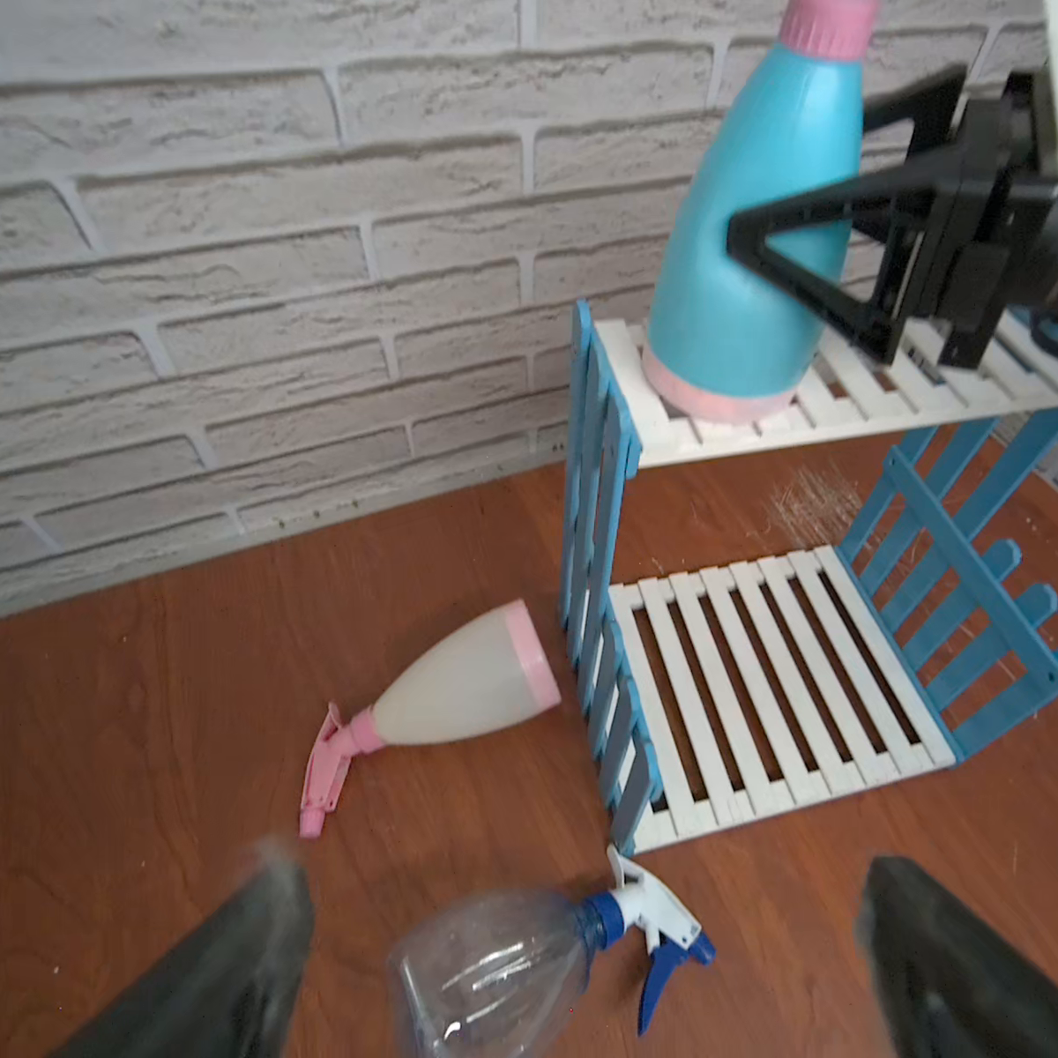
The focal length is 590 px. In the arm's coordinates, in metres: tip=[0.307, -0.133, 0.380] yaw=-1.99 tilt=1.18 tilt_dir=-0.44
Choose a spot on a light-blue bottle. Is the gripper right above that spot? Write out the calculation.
Light-blue bottle: pixel (731, 336)
Going straight down, the gripper lands at: (560, 1039)
Gap right in the image: about 0.064 m
Gap up in the image: about 0.213 m
Image right, in the arm's axes = (cos(yaw), sin(yaw)) = (cos(-1.99), sin(-1.99)) = (-0.407, -0.913)
Image up, in the arm's axes = (-sin(yaw), cos(yaw)) = (0.913, -0.407)
Move = gap right * image right + gap up * image up = 0.064 * (-0.407, -0.913) + 0.213 * (0.913, -0.407) = (0.168, -0.145) m
Goal = tip + move = (0.307, -0.133) + (0.168, -0.145) = (0.475, -0.278) m
Length of the move = sqrt(0.168^2 + (-0.145)^2) = 0.222 m
Lined up (within 0.02 m)? 0.222 >= 0.02, so no
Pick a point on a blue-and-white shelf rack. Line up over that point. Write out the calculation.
Blue-and-white shelf rack: pixel (860, 398)
Going straight down, the gripper lands at: (560, 1039)
Gap right in the image: about 0.150 m
Gap up in the image: about 0.241 m
Image right, in the arm's axes = (cos(yaw), sin(yaw)) = (cos(-1.99), sin(-1.99)) = (-0.407, -0.913)
Image up, in the arm's axes = (-sin(yaw), cos(yaw)) = (0.913, -0.407)
Move = gap right * image right + gap up * image up = 0.150 * (-0.407, -0.913) + 0.241 * (0.913, -0.407) = (0.159, -0.235) m
Goal = tip + move = (0.307, -0.133) + (0.159, -0.235) = (0.466, -0.368) m
Length of the move = sqrt(0.159^2 + (-0.235)^2) = 0.284 m
Already lined up (within 0.02 m)? 0.284 >= 0.02, so no
